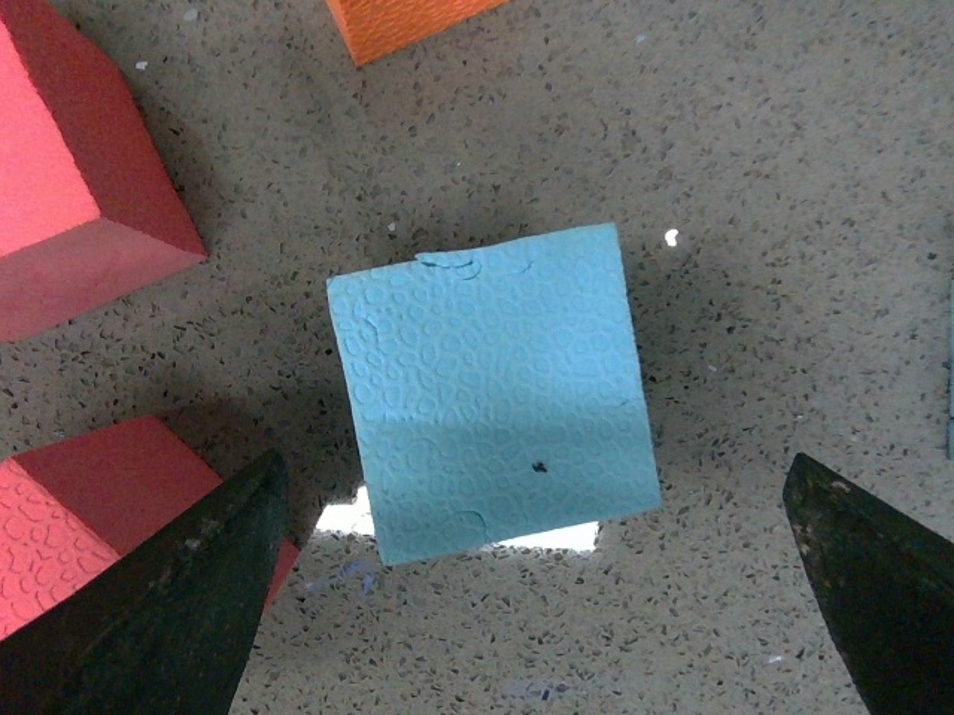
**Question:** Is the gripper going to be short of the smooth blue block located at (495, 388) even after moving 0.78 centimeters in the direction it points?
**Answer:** Yes.

